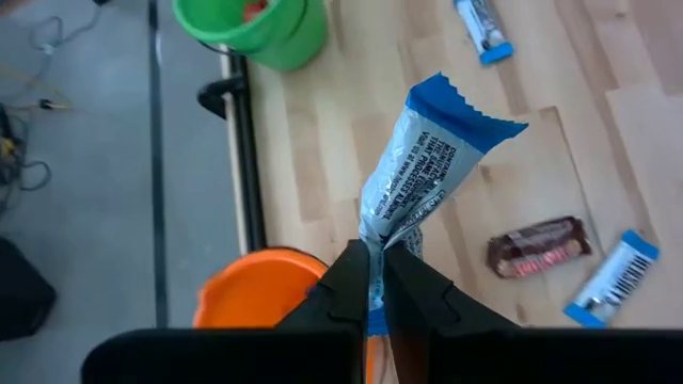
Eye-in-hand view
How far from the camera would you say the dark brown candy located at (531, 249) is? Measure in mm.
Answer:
327 mm
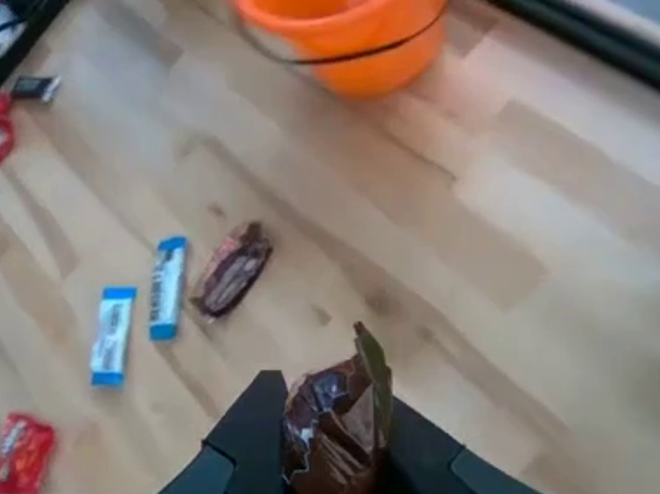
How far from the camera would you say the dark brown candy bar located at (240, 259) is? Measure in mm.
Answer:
476 mm
